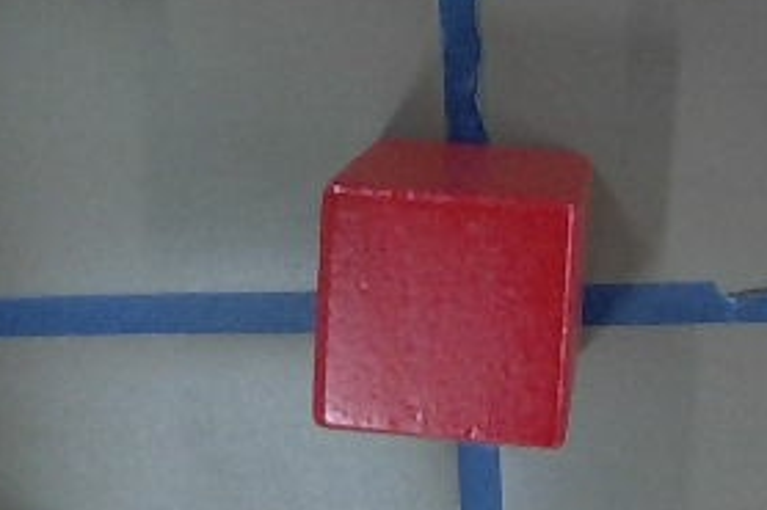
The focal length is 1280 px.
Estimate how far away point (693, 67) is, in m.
0.280
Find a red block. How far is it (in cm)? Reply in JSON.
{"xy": [453, 243], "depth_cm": 23.9}
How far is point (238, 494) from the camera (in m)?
0.306
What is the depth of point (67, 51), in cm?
29.3
